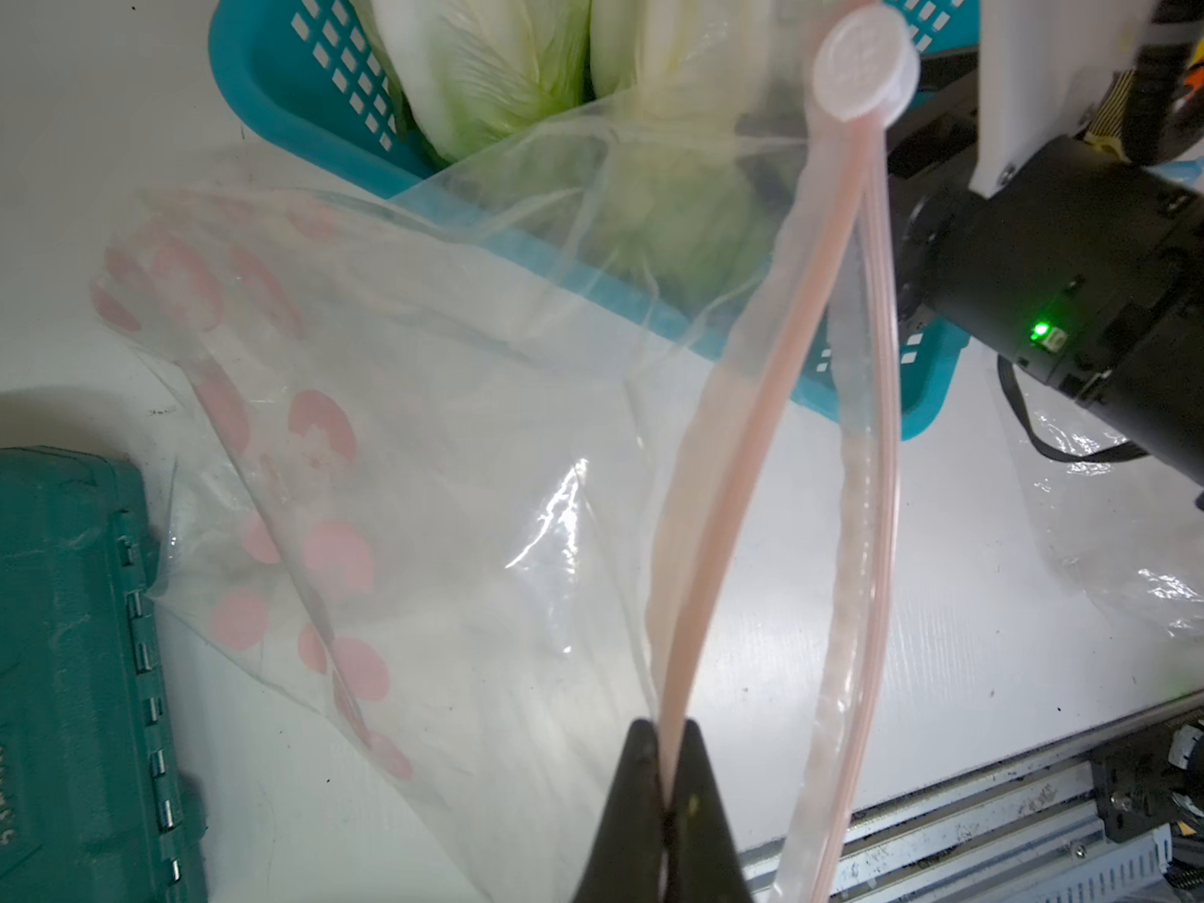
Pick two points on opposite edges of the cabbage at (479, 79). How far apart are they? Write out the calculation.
True span ~ 8.1 cm
Opposite edges: (400, 79), (584, 79)
Span in the image = 584 - 400 = 184 px
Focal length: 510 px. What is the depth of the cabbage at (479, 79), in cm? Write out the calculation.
Distance = focal length * true span / span in the image = 510 * 8.1 / 184 = 22.5 cm
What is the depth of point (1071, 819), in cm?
40.9
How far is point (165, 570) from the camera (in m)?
0.27
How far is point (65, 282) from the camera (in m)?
0.27
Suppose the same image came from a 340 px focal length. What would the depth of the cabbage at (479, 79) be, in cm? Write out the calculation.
Distance = focal length * true span / span in the image = 340 * 8.1 / 184 = 15.0 cm
